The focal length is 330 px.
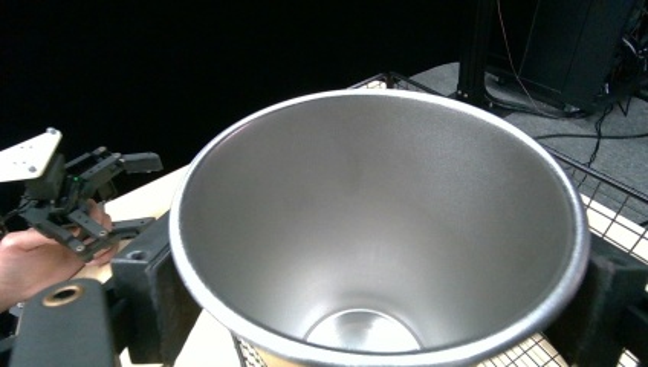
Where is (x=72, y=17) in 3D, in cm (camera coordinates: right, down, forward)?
(-64.2, -42.4, 84.4)

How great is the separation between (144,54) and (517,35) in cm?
143.3

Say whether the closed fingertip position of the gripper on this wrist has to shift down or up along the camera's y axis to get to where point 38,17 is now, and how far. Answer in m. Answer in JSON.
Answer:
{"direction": "up", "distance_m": 0.414}

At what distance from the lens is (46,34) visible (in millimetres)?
836

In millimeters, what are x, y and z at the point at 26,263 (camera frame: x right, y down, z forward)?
(-325, 88, 361)

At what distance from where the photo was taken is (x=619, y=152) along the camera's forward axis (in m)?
1.220

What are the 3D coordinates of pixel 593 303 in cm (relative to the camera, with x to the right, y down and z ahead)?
(5.1, 2.3, 6.2)

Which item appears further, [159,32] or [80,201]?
[159,32]

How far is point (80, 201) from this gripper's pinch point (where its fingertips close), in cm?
35.8

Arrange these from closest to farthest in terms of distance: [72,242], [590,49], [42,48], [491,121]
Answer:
[491,121], [72,242], [42,48], [590,49]

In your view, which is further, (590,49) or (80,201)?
(590,49)

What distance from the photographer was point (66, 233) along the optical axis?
0.318m

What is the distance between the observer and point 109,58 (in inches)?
36.58

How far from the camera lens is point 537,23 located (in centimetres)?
132.1

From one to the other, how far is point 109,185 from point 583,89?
5.410 ft

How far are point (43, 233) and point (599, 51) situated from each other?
167.9 centimetres

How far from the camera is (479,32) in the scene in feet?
4.399

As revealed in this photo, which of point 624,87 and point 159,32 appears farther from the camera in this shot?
point 624,87

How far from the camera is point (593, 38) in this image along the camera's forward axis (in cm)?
122.2

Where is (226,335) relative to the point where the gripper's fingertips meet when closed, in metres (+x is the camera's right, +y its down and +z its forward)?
(-0.102, 0.140, 0.206)

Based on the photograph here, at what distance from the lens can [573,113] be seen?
1.402 m

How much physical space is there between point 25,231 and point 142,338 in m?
0.402

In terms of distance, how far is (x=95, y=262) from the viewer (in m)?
0.409

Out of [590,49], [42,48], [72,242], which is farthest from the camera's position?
[590,49]

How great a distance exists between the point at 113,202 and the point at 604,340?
58.3 cm

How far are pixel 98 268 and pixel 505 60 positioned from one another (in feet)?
5.477

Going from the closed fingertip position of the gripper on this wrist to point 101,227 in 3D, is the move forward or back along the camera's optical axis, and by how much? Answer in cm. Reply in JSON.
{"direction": "forward", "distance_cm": 21.7}
